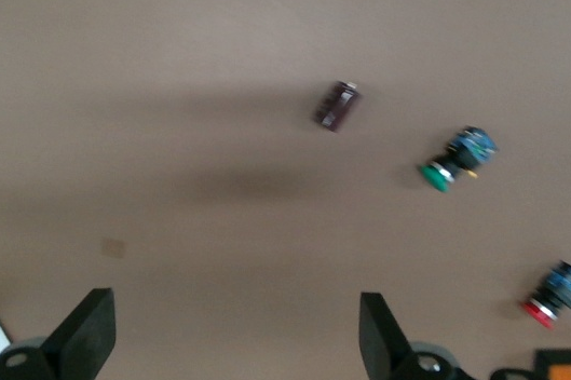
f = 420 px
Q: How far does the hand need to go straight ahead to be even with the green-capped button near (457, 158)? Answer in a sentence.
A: The fingertips would come level with the green-capped button near (457, 158) after a forward move of 30.6 cm.
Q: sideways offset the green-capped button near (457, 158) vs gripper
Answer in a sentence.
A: The lateral offset of the green-capped button near (457, 158) from the gripper fingertips is 22.6 cm to the right.
